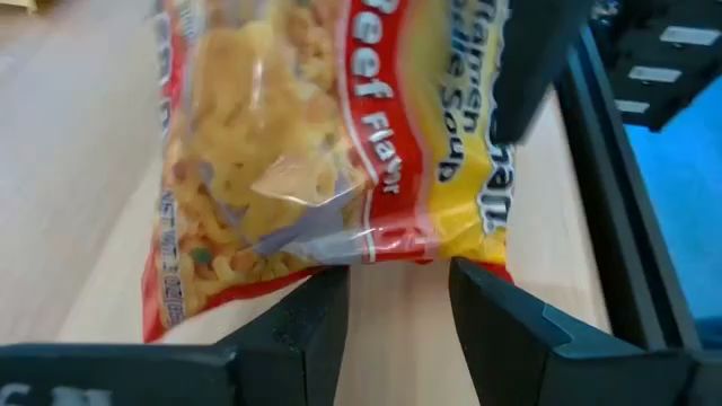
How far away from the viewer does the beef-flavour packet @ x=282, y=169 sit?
84 mm from the camera.
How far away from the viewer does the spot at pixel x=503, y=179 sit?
104 mm from the camera.
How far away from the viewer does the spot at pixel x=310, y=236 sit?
89 mm from the camera.
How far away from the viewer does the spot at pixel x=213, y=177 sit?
82 mm from the camera.
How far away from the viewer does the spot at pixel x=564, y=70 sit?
206 mm from the camera.
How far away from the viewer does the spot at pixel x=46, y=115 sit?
173 mm from the camera.
